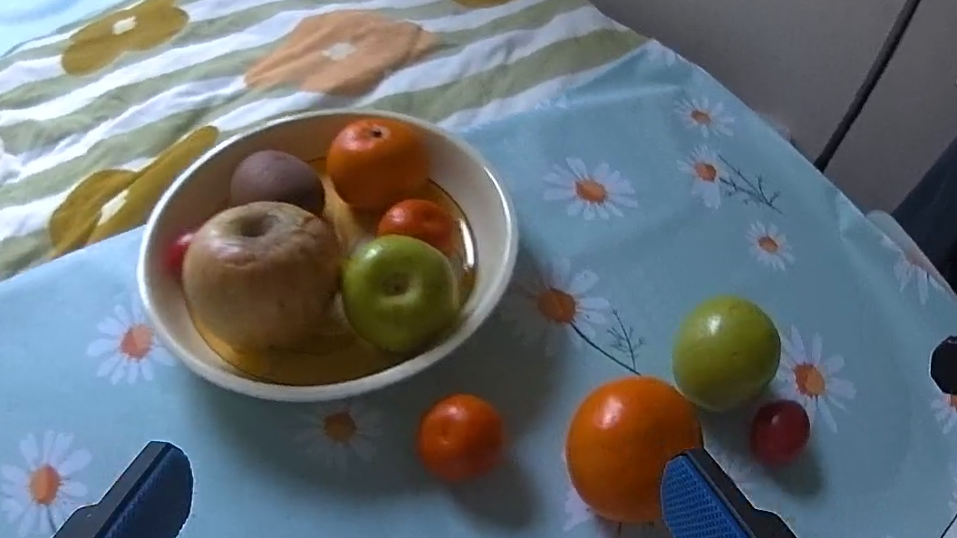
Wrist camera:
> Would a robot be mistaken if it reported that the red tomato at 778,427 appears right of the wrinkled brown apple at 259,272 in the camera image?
No
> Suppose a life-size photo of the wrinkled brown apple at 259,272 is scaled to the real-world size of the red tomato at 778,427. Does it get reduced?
Yes
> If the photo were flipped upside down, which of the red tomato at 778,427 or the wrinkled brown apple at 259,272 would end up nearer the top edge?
The red tomato
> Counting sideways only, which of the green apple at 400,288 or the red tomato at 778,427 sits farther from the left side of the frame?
The red tomato
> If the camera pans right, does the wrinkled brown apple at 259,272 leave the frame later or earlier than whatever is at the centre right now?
Earlier
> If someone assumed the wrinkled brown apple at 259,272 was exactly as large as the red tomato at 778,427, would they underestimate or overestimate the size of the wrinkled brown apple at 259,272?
Underestimate
